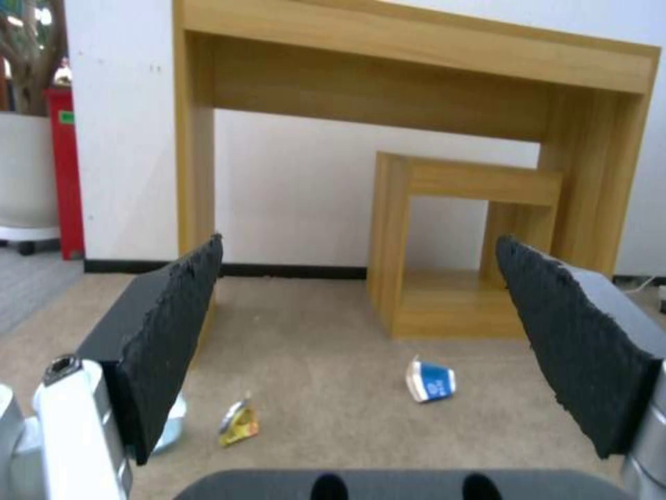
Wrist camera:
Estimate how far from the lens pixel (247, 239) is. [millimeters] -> Approximately 1509 mm.
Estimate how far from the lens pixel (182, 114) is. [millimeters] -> Approximately 799 mm.
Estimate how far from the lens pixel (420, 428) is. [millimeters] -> Approximately 808 mm.
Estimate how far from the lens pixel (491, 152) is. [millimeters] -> Approximately 1629 mm.
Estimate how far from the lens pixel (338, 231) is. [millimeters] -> Approximately 1567 mm.
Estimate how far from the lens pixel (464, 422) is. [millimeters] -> Approximately 840 mm.
